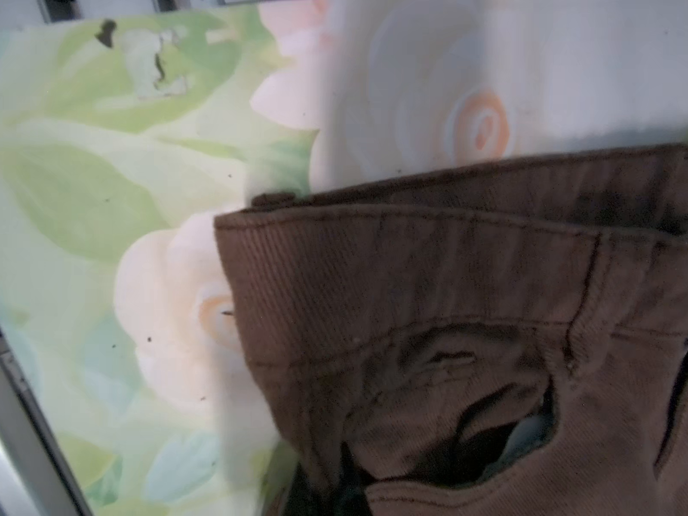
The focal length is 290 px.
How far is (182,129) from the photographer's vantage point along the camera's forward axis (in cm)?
7.7

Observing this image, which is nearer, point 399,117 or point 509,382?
point 399,117

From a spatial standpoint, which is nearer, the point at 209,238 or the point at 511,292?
the point at 209,238

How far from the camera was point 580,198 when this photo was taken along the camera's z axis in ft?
0.39

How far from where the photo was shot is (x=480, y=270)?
111 mm

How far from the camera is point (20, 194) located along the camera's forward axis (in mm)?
69

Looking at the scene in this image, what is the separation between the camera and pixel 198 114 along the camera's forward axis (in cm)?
7.7

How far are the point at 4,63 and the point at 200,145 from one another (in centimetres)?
4.4

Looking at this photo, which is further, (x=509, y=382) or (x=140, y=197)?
(x=509, y=382)

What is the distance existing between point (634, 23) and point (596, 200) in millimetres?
53

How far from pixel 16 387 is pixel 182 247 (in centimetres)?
6.2

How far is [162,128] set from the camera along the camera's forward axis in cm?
7.5

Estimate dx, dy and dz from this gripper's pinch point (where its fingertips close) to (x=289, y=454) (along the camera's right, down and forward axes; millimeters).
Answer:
(-13, 12, 13)

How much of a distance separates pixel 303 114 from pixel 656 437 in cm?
21.5

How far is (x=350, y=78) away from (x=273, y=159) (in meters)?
0.03

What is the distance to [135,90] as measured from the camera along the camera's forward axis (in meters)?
0.07

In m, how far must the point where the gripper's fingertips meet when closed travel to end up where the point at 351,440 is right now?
0.02

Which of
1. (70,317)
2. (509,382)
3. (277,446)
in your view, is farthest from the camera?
(509,382)

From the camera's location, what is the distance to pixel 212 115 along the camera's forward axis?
0.08 metres

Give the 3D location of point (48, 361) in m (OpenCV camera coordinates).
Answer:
(-0.087, 0.028, 0.076)

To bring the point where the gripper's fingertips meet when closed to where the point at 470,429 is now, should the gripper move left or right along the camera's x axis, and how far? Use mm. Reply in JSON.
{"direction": "right", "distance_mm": 60}

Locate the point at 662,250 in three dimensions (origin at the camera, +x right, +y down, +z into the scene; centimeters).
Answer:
(12.9, -0.2, 12.9)

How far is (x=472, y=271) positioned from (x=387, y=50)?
0.07 metres

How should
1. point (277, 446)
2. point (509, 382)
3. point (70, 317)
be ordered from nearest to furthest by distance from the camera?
point (70, 317), point (277, 446), point (509, 382)

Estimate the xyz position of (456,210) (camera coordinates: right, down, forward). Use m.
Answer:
(0.038, -0.015, 0.103)

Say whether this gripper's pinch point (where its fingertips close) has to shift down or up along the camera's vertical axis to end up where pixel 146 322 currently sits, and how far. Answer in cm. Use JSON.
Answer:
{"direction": "up", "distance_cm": 4.0}

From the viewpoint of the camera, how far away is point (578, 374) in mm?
131
